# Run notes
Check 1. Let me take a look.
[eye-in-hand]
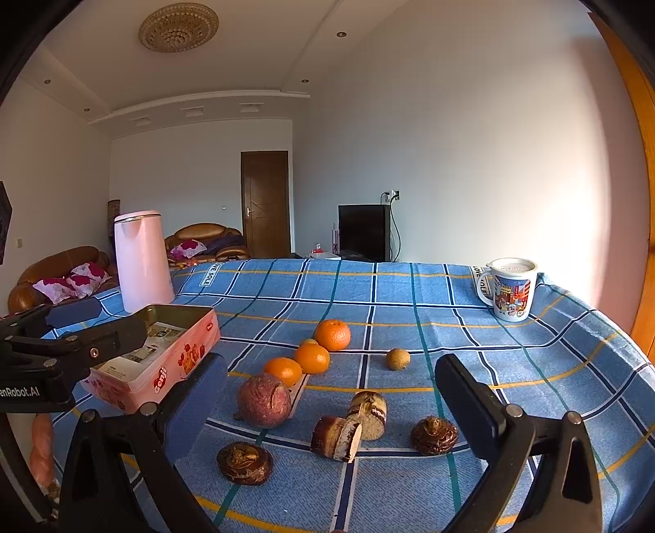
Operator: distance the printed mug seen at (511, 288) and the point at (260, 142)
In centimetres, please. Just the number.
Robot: 468.7
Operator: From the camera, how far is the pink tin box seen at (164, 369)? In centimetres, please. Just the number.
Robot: 21.3
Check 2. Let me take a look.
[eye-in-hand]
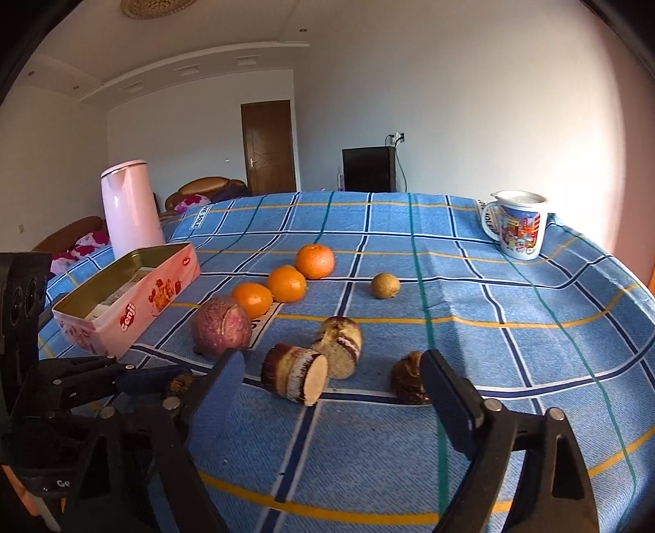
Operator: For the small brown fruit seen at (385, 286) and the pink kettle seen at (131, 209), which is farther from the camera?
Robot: pink kettle
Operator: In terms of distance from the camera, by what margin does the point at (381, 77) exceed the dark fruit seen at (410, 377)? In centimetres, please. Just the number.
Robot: 132.5
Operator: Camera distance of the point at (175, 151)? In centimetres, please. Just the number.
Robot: 319.7
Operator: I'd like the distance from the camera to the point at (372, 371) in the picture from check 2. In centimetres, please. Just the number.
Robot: 16.6
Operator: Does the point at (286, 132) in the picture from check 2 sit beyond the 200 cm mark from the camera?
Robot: Yep
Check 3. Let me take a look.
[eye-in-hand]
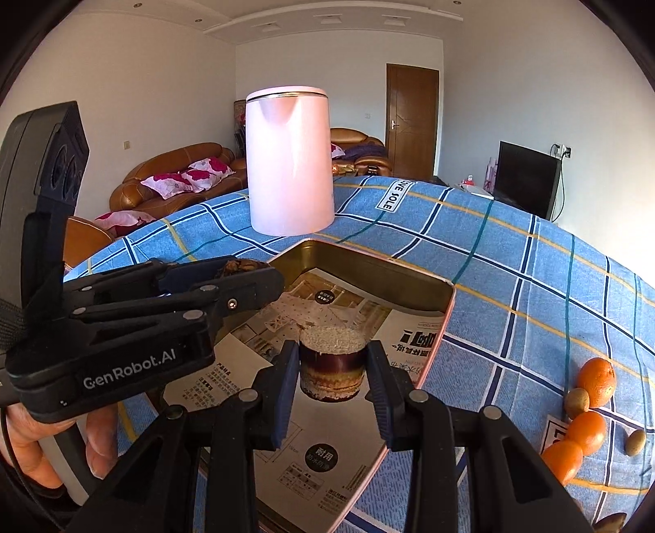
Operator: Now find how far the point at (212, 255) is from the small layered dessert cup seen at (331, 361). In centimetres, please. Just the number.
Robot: 27.2
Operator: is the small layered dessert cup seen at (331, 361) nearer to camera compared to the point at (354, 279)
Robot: Yep
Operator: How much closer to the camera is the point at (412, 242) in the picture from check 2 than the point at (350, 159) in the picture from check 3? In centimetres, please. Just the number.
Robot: 271.0
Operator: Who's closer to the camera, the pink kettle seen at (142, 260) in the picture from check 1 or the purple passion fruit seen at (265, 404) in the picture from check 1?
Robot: purple passion fruit
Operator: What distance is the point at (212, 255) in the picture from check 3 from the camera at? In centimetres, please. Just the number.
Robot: 31.4
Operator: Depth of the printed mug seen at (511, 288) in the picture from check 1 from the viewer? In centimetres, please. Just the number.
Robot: 34.3
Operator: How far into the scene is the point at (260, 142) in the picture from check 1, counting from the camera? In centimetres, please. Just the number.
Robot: 394.5
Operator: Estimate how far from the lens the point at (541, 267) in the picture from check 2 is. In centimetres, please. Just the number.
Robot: 27.6
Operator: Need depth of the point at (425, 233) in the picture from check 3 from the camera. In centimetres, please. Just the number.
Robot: 34.0
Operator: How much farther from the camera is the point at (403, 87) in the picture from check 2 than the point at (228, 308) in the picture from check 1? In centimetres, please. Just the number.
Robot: 84.8
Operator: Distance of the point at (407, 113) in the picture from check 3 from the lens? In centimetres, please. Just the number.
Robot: 334.4
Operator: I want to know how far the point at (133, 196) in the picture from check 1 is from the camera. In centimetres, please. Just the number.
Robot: 318.0
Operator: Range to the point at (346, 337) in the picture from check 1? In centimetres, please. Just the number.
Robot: 31.7
